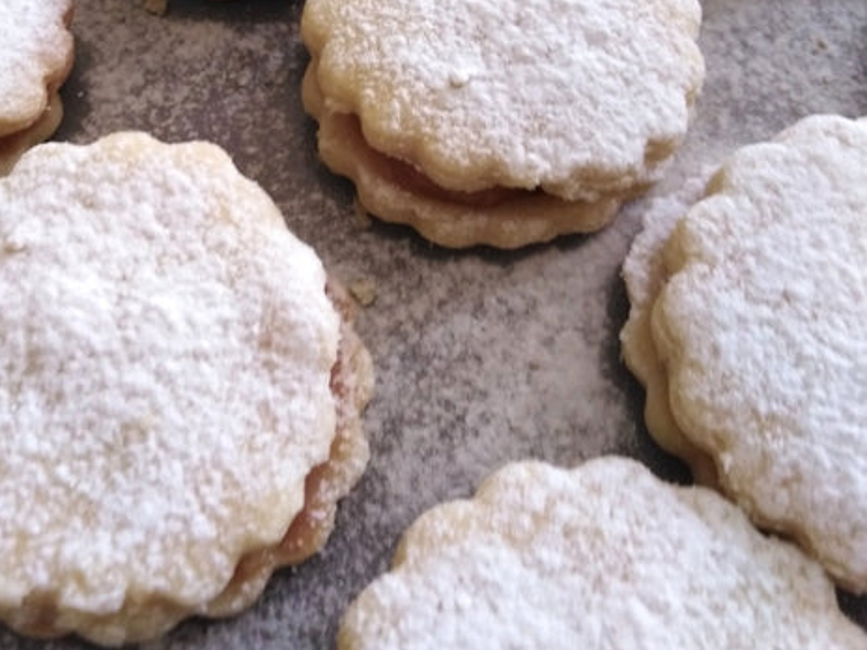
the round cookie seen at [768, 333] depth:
22.6 cm
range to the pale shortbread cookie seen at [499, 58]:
24.5 cm
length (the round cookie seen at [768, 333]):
5.3 cm
